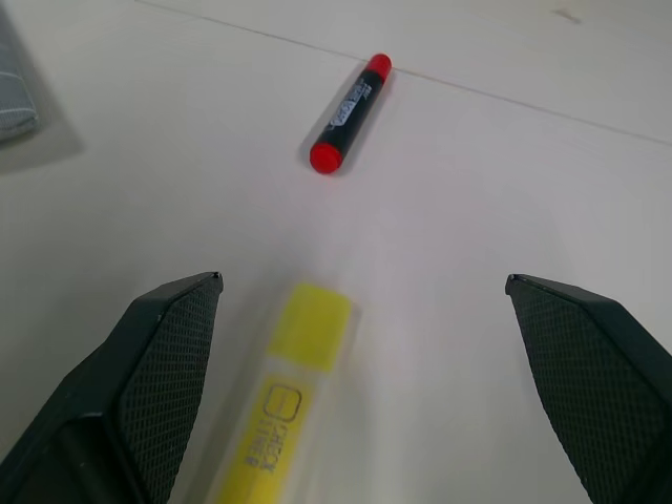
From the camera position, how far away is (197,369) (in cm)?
8.6

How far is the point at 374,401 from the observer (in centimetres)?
14.9

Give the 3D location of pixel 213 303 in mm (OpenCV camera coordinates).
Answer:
(-28, 13, 101)

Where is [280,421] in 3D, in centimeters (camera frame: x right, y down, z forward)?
(-1.6, 5.4, 13.1)

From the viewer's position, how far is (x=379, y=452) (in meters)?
0.138

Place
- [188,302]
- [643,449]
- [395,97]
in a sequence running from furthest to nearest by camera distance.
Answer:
[395,97] > [188,302] > [643,449]

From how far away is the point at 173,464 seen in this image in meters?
0.071

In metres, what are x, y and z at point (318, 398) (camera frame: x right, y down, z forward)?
(-0.004, 0.051, 0.144)

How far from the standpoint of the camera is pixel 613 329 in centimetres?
6.8

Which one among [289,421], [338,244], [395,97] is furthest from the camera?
[395,97]

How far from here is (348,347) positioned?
0.160 metres

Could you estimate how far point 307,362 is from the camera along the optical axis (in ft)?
0.470

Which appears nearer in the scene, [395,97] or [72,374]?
[72,374]

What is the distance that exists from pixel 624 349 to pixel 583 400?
0.014 metres

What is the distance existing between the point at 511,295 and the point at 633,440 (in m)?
0.046

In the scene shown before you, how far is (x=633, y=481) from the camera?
0.061 meters

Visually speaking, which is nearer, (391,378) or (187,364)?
(187,364)

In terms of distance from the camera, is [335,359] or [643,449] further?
[335,359]

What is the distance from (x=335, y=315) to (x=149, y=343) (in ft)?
0.327

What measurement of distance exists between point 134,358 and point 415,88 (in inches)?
10.92

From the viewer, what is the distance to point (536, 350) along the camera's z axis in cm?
9.0

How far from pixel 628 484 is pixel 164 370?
0.074 meters
